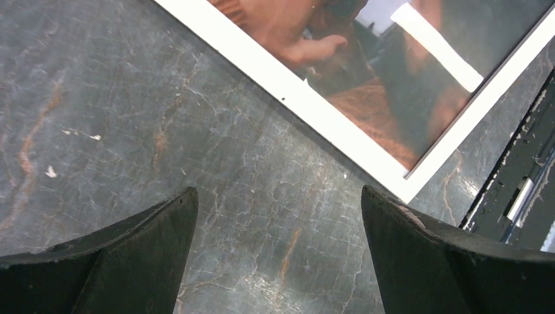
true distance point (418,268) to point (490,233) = 36.4 centimeters
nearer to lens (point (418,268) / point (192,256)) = point (418,268)
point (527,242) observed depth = 37.4 centimeters
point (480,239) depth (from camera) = 8.2 centimeters
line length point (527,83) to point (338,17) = 32.4 centimeters
